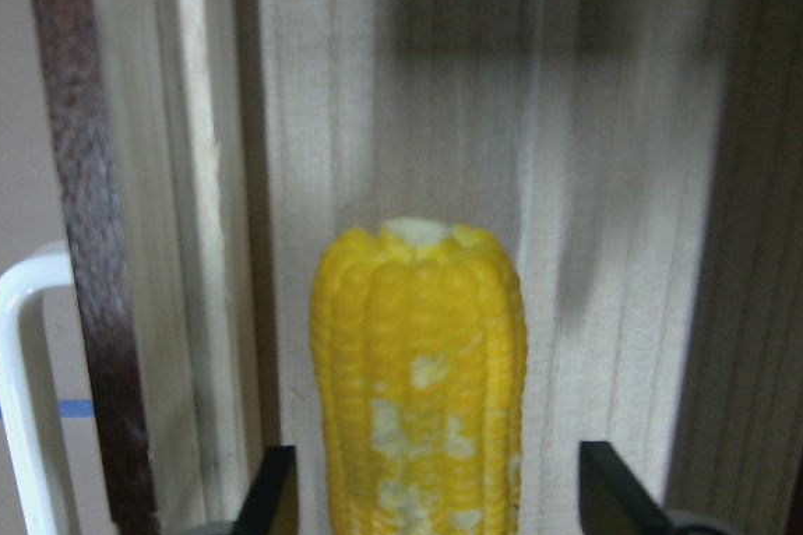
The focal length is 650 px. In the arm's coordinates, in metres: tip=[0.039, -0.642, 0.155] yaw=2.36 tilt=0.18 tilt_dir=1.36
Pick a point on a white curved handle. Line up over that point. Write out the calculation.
White curved handle: pixel (16, 335)
Going straight down, the gripper lands at: (435, 473)
Error right in the image: about -0.095 m
Error up in the image: about 0.041 m
Image right, in the arm's axes = (cos(yaw), sin(yaw)) = (cos(2.36), sin(2.36)) = (-0.710, 0.704)
Image up, in the arm's axes = (-sin(yaw), cos(yaw)) = (-0.704, -0.710)
Move = error right * image right + error up * image up = -0.095 * (-0.710, 0.704) + 0.041 * (-0.704, -0.710) = (0.039, -0.096) m
Goal = tip + move = (0.039, -0.642) + (0.039, -0.096) = (0.078, -0.738) m
Length of the move = sqrt(0.039^2 + (-0.096)^2) = 0.104 m
Lined up to begin with (within 0.02 m)? 0.104 >= 0.02, so no
